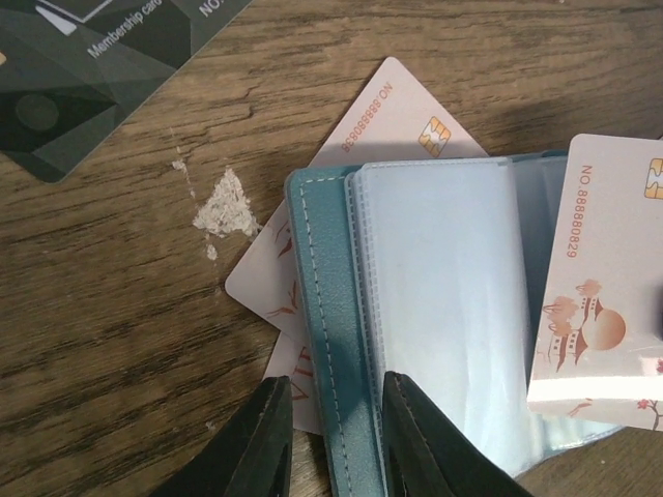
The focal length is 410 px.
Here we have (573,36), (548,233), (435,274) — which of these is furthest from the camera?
(573,36)

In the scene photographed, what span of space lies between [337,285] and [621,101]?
0.525ft

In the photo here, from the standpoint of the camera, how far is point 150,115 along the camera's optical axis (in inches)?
3.71

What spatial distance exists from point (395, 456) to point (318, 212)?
57 mm

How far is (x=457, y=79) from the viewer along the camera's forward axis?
5.28 inches

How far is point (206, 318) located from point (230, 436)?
0.038 m

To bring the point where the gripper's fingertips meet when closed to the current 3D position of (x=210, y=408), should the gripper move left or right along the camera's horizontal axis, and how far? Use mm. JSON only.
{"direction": "left", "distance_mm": 30}

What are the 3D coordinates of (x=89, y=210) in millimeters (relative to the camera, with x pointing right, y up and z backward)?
(-54, 9, -88)

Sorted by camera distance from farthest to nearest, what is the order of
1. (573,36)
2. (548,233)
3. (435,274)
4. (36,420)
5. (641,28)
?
(641,28), (573,36), (548,233), (435,274), (36,420)

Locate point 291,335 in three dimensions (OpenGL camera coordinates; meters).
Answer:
(-0.011, -0.022, -0.104)

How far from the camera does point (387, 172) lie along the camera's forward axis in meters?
0.102

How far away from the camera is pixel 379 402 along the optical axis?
0.101m

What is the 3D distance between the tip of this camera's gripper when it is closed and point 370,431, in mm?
15

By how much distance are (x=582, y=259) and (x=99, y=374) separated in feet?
0.424

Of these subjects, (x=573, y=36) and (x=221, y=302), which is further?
(x=573, y=36)

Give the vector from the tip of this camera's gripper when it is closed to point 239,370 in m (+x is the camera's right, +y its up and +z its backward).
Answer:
(-0.024, 0.006, -0.004)

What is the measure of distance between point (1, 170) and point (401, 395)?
9.3cm

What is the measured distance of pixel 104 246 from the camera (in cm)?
8.9

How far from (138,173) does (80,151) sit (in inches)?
0.48

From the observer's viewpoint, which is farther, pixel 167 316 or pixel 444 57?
pixel 444 57

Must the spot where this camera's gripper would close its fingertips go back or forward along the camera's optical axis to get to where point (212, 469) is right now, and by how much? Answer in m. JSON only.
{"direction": "back", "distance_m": 0.039}

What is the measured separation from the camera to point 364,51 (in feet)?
0.393

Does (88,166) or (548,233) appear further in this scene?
(548,233)

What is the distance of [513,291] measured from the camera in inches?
4.76

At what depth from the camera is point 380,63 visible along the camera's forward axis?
122 mm

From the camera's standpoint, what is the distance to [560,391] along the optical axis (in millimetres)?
121

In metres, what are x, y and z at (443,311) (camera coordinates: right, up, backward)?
(0.029, -0.016, -0.108)
